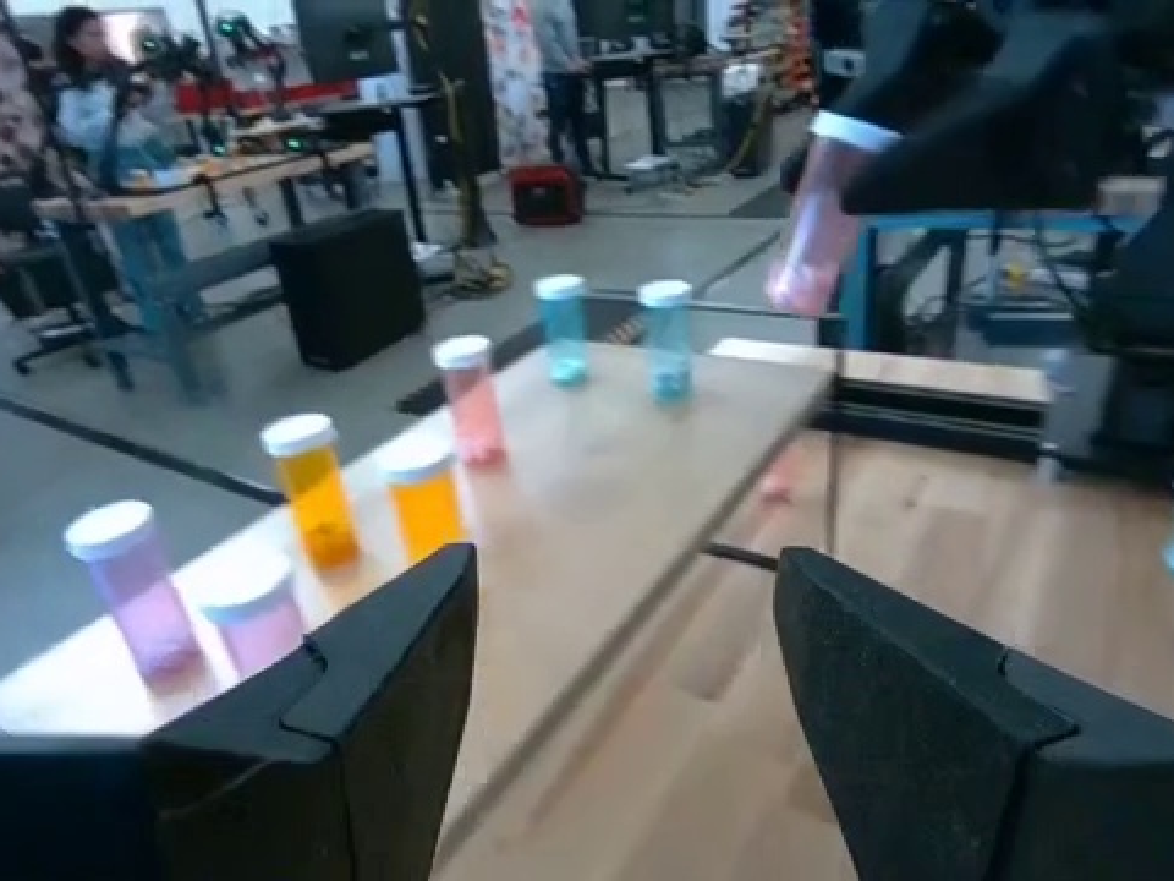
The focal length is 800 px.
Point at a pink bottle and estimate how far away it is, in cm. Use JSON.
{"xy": [463, 351], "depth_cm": 38.3}
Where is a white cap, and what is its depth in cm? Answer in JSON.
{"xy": [116, 524], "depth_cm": 26.6}
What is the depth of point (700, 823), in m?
0.374
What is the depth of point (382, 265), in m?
3.386
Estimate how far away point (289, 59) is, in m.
3.748
